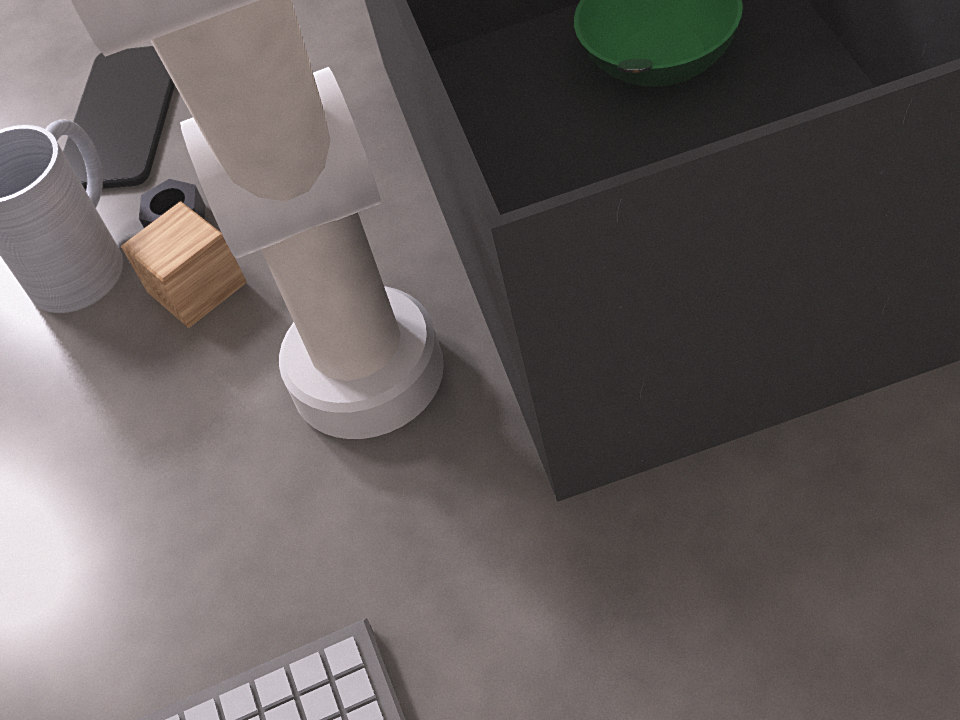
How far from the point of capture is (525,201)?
2.801ft

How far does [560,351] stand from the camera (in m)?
0.619

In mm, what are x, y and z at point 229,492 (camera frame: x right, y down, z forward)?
(-144, 76, 759)

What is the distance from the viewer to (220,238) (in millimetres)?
819

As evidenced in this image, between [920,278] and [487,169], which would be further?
[487,169]

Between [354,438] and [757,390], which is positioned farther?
[354,438]

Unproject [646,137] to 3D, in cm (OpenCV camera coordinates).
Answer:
(11.0, -14.7, 87.0)

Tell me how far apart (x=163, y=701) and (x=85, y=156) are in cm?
38.3

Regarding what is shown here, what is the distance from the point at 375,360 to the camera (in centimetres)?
74.2

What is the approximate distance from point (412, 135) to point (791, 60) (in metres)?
0.262

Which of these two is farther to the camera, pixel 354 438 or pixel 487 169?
pixel 487 169

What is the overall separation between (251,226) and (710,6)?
1.409 ft

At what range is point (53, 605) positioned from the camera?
2.405 ft

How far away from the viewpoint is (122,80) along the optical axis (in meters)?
0.995

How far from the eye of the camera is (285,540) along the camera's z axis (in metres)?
0.732

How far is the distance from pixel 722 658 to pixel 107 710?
1.046 feet

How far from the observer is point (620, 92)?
0.900m
